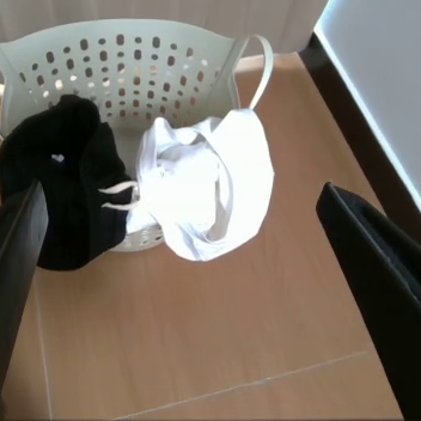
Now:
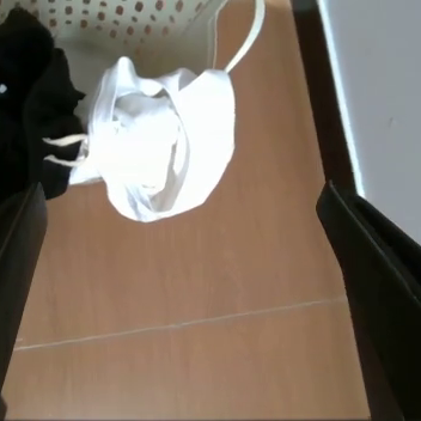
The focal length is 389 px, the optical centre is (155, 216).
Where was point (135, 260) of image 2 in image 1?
[203, 317]
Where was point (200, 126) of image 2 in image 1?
[237, 157]
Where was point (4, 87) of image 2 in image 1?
[61, 157]
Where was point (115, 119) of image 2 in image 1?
[159, 165]
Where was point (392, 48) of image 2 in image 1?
[412, 72]
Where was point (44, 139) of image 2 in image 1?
[99, 189]
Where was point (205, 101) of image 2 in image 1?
[238, 137]
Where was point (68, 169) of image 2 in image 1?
[124, 213]
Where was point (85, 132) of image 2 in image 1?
[134, 179]
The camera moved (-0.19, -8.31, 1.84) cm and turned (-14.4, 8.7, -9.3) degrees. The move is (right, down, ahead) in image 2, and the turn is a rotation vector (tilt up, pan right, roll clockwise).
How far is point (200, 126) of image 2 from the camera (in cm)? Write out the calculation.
In image 1: (237, 157)
Lens distortion: small
With the camera's turn undone = (237, 157) rotated by (14.4, -8.7, 9.3) degrees = (197, 64)
Shift in y = 64 - 126 = -62 px
Pixels from centre = 64 - 216 = -152 px
Depth = (focal length * move down - pixels from centre * move ahead) / shift = (389 * (-8.31) - (-152) * 1.84) / (-62) = (-3232.59 - (-279.68)) / (-62) = -2952.91 / (-62) = 47.6 cm
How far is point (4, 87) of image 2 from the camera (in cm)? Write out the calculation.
In image 1: (61, 157)
Lens distortion: small
With the camera's turn undone = (61, 157) rotated by (14.4, -8.7, 9.3) degrees = (6, 23)
Shift in y = 23 - 87 = -64 px
Pixels from centre = 23 - 216 = -193 px
Depth = (focal length * move down - pixels from centre * move ahead) / shift = (389 * (-8.31) - (-193) * 1.84) / (-64) = (-3232.59 - (-355.12)) / (-64) = -2877.47 / (-64) = 45.0 cm
